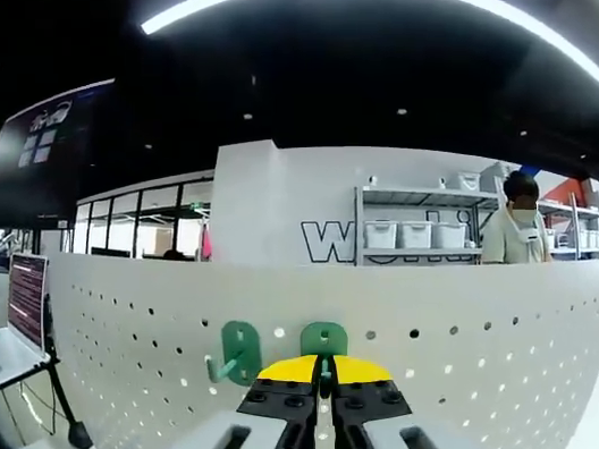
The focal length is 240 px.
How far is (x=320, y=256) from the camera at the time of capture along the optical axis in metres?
2.645

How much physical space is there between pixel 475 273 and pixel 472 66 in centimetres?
234.5

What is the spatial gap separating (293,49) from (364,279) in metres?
2.102

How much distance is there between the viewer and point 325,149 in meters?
2.857

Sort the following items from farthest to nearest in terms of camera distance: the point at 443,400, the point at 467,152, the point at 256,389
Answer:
the point at 467,152 → the point at 443,400 → the point at 256,389

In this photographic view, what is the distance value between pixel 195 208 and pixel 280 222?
1715 mm

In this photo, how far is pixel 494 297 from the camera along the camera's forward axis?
0.343 ft

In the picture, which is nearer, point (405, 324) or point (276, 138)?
point (405, 324)

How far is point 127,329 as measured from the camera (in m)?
0.146

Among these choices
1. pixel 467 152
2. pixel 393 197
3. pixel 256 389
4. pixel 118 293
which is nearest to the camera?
pixel 256 389

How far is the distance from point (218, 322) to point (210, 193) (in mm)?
3834

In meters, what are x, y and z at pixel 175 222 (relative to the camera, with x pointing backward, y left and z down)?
(-3.636, 2.077, -0.062)

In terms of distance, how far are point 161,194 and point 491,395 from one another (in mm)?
4647

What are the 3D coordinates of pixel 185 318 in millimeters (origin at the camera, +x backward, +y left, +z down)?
(-137, 76, 59)

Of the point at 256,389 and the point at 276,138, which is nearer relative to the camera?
the point at 256,389

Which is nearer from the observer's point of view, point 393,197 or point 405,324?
point 405,324

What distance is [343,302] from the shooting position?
0.122m

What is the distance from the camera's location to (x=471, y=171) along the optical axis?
2469 millimetres

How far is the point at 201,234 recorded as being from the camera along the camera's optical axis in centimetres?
250.0

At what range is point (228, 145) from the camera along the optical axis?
9.578 ft

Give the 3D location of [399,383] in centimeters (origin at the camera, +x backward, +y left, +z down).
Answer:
(-10.7, -5.6, 9.1)

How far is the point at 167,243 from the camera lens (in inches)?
141.40

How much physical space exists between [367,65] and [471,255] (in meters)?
2.239
